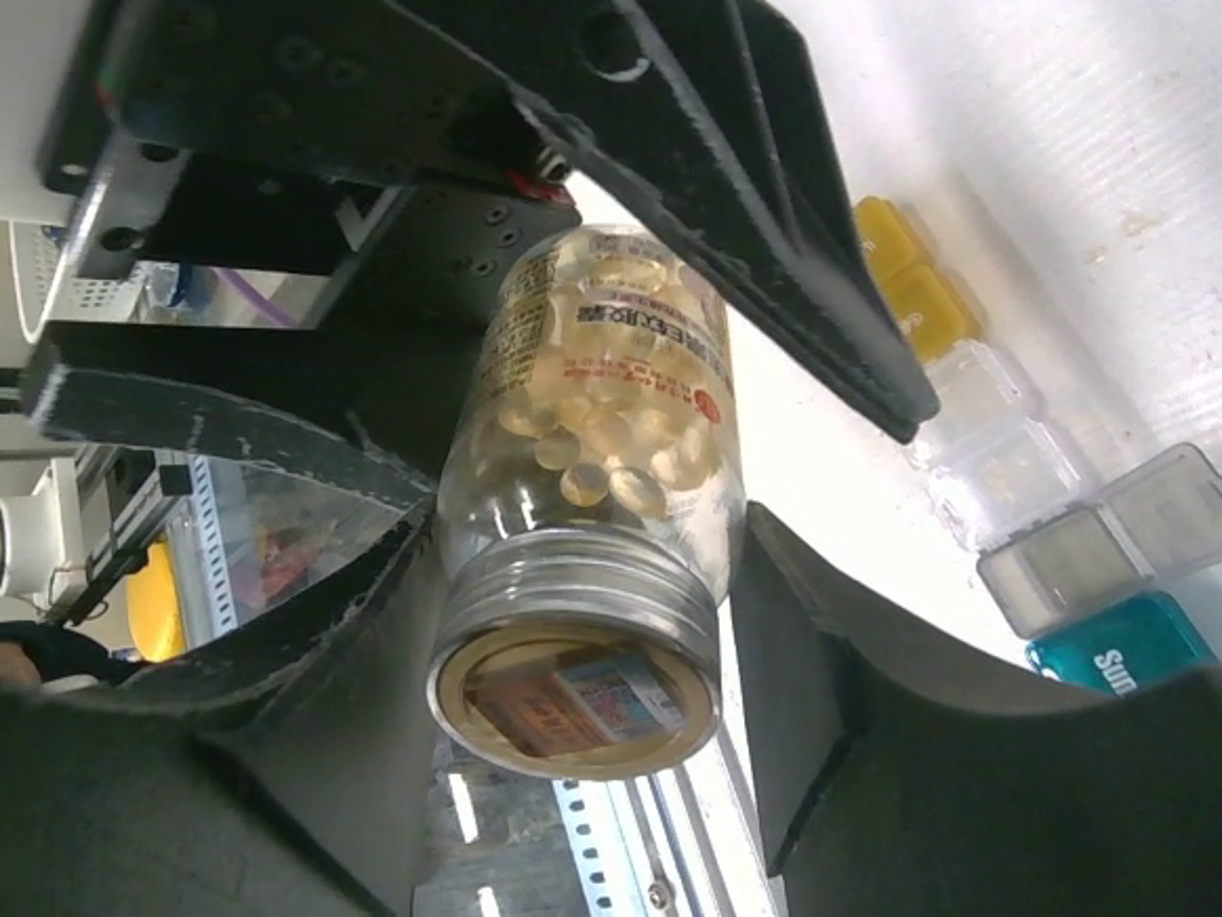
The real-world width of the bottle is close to 47 millimetres.
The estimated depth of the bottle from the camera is 115 millimetres.
